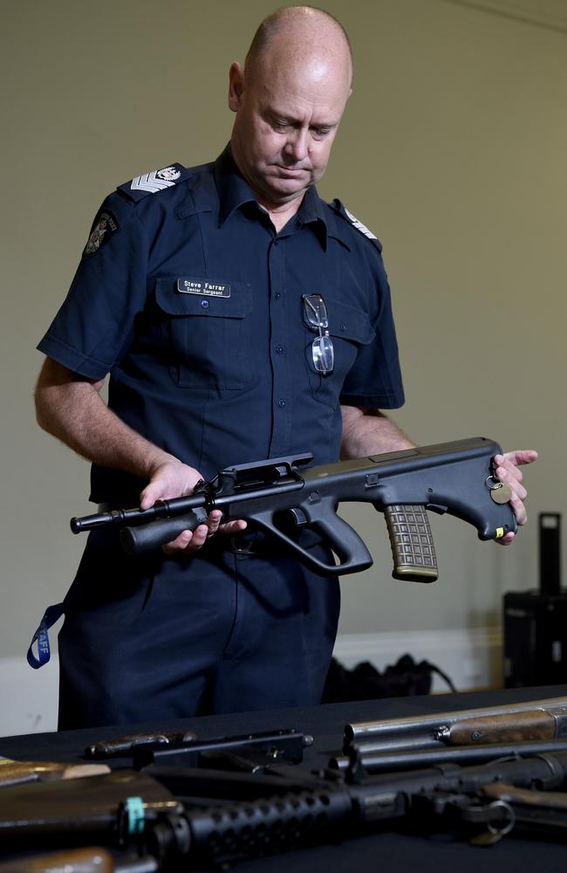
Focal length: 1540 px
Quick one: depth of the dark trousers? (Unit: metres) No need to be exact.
2.2 meters.
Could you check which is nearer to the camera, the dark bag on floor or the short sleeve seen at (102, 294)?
The short sleeve.
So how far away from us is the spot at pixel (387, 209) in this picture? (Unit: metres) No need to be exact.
4.5 meters.
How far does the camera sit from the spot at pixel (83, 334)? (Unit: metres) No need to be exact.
2.2 meters.
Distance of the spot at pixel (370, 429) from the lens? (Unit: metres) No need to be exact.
2.5 meters.
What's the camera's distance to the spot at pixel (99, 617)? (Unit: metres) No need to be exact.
2.2 meters.
